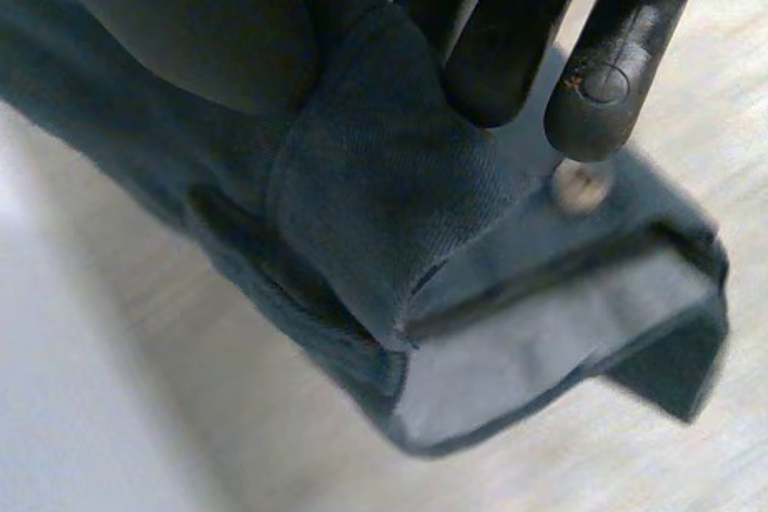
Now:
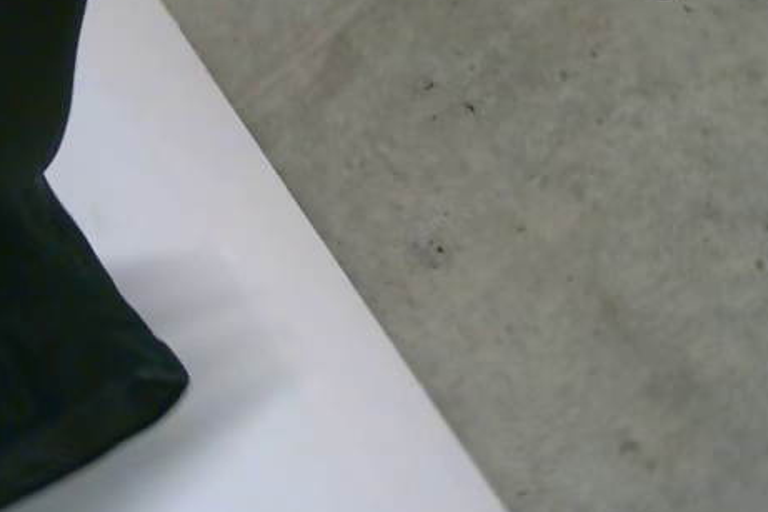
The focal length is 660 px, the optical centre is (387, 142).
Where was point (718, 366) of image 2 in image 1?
out of view
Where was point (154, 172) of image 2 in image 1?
out of view
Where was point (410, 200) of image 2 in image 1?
[261, 444]
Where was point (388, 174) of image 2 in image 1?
[241, 415]
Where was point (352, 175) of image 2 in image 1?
[205, 416]
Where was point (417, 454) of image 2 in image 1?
out of view
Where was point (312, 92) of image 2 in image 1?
[170, 328]
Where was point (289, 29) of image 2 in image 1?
[151, 263]
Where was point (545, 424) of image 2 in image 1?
out of view
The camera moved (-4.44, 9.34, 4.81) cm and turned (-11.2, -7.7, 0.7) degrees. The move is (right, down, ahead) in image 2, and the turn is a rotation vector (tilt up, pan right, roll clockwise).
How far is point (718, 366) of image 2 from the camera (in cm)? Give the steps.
In image 1: out of view, so can't triangulate
Depth by eye ~ 47.3 cm
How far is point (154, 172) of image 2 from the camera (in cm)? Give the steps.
In image 1: out of view, so can't triangulate
Depth by eye ~ 41.5 cm
